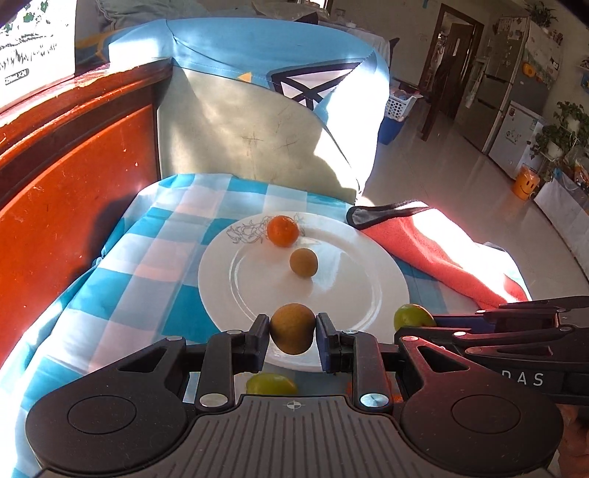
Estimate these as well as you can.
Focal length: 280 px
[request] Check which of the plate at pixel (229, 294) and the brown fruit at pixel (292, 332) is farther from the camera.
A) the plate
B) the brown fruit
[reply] A
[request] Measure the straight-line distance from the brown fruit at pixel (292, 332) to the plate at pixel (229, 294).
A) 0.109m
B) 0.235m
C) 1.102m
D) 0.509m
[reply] A
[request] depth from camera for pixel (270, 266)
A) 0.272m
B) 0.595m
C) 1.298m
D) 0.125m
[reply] A
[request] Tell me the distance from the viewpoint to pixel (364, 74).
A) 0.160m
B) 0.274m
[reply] B
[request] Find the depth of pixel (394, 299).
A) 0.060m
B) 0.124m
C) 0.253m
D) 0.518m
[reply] C
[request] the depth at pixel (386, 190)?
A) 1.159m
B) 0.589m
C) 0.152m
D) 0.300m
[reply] A
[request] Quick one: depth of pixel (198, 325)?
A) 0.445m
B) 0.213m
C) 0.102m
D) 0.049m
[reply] B
